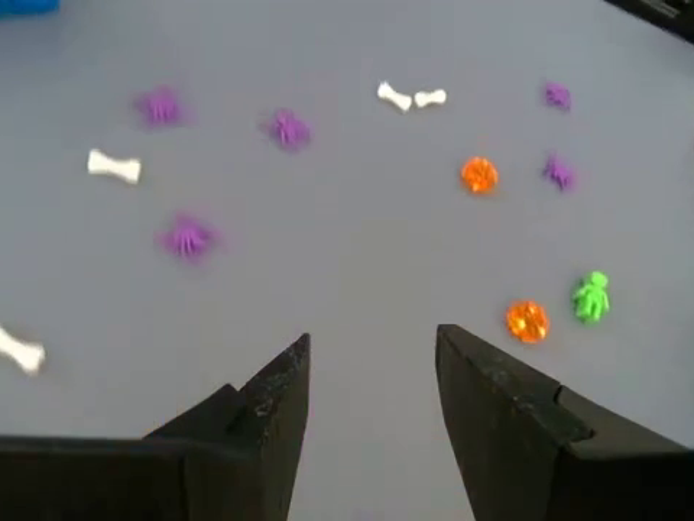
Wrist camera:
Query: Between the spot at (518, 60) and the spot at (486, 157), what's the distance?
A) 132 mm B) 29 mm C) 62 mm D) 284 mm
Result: A
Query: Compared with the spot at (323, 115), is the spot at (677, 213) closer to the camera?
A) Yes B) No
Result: B
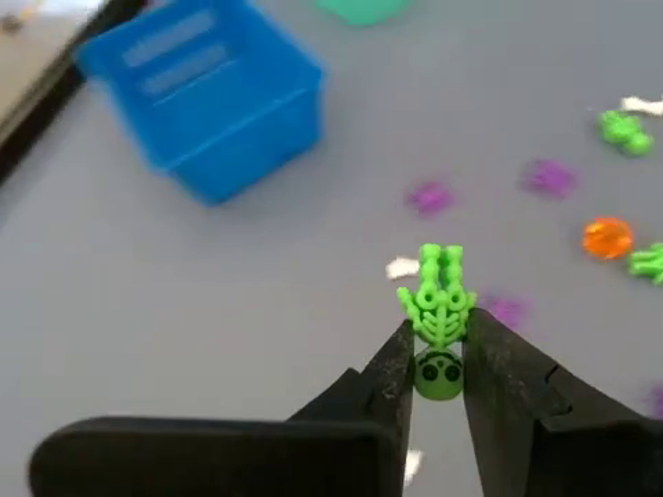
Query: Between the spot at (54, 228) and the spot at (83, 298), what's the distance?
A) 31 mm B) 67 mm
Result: B
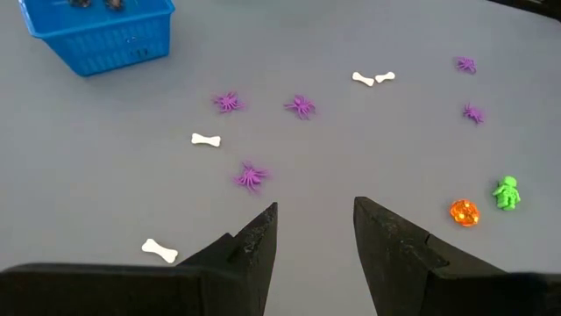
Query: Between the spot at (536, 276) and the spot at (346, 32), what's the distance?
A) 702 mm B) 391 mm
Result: B
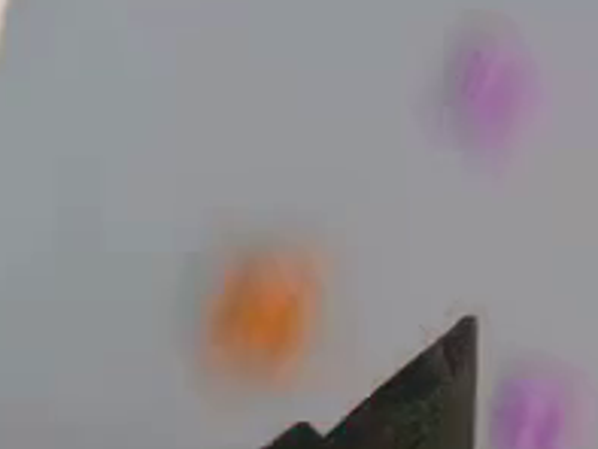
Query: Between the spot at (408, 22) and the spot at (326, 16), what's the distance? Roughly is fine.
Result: 25 mm.
